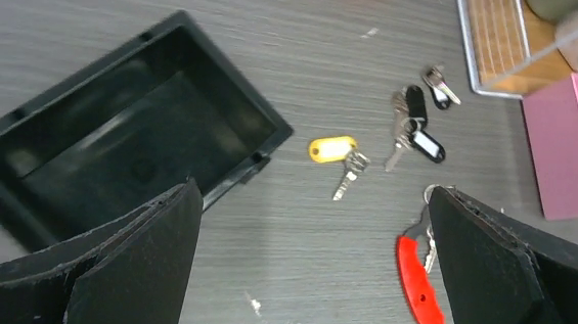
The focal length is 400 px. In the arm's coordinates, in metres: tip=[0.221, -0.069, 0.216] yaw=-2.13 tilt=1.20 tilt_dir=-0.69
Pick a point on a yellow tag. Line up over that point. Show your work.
Yellow tag: at (328, 149)
Spot straight below the gripper: (238, 240)
Error right in the picture ~ 0.076 m
Error up in the picture ~ 0.085 m
Picture right, in the arm's axes = (cos(yaw), sin(yaw)) = (cos(-2.13), sin(-2.13)) = (-0.531, -0.848)
Picture up, in the arm's axes = (-sin(yaw), cos(yaw)) = (0.848, -0.531)
Move = error right * picture right + error up * picture up = 0.076 * (-0.531, -0.848) + 0.085 * (0.848, -0.531) = (0.032, -0.110) m
Target = tip + move = (0.221, -0.069) + (0.032, -0.110) = (0.253, -0.179) m
Length of the move = sqrt(0.032**2 + (-0.110)**2) = 0.115 m
Lined up before moving (within 0.02 m)? 0.115 >= 0.02, so no
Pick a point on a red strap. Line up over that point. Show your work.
Red strap: at (419, 292)
Spot straight below the gripper: (238, 240)
Error right in the picture ~ 0.168 m
Error up in the picture ~ -0.042 m
Picture right, in the arm's axes = (cos(yaw), sin(yaw)) = (cos(-2.13), sin(-2.13)) = (-0.531, -0.848)
Picture up, in the arm's axes = (-sin(yaw), cos(yaw)) = (0.848, -0.531)
Move = error right * picture right + error up * picture up = 0.168 * (-0.531, -0.848) + (-0.042) * (0.848, -0.531) = (-0.125, -0.120) m
Target = tip + move = (0.221, -0.069) + (-0.125, -0.120) = (0.096, -0.189) m
Length of the move = sqrt((-0.125)**2 + (-0.120)**2) = 0.173 m
Lined up before moving (within 0.02 m)? 0.173 >= 0.02, so no
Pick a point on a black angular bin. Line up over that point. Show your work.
Black angular bin: at (162, 113)
Spot straight below the gripper: (238, 240)
Error right in the picture ~ -0.071 m
Error up in the picture ~ 0.102 m
Picture right, in the arm's axes = (cos(yaw), sin(yaw)) = (cos(-2.13), sin(-2.13)) = (-0.531, -0.848)
Picture up, in the arm's axes = (-sin(yaw), cos(yaw)) = (0.848, -0.531)
Move = error right * picture right + error up * picture up = -0.071 * (-0.531, -0.848) + 0.102 * (0.848, -0.531) = (0.124, 0.006) m
Target = tip + move = (0.221, -0.069) + (0.124, 0.006) = (0.345, -0.063) m
Length of the move = sqrt(0.124**2 + 0.006**2) = 0.124 m
Lined up before moving (within 0.02 m)? 0.124 >= 0.02, so no
